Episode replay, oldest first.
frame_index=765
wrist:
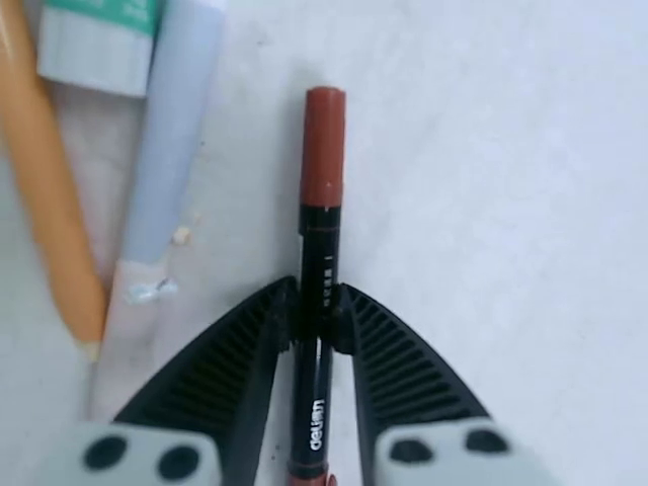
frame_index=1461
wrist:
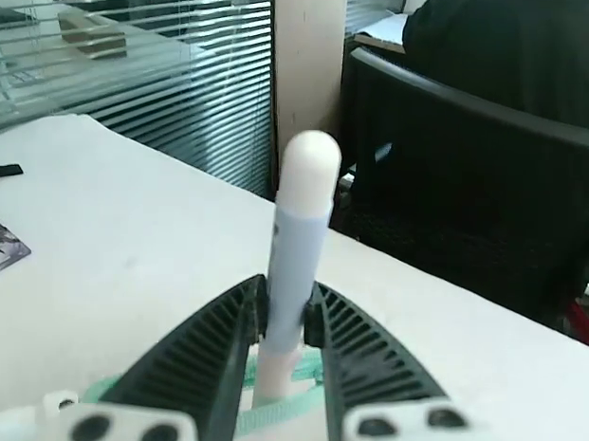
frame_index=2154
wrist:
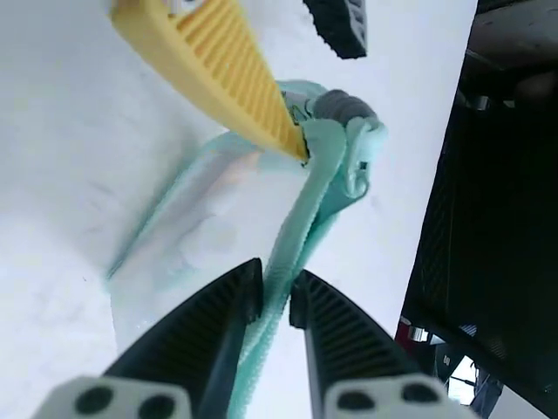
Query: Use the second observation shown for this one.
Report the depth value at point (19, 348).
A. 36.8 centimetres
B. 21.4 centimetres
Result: A
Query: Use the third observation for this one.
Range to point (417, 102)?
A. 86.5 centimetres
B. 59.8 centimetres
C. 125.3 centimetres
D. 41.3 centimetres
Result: D
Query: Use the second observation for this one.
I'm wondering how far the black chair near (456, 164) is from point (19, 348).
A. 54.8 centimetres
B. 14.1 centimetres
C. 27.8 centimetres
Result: A
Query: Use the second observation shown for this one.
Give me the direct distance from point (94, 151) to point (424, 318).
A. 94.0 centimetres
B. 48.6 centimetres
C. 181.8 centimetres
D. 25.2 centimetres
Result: B
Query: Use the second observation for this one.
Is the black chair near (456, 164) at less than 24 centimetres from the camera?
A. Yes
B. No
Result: B
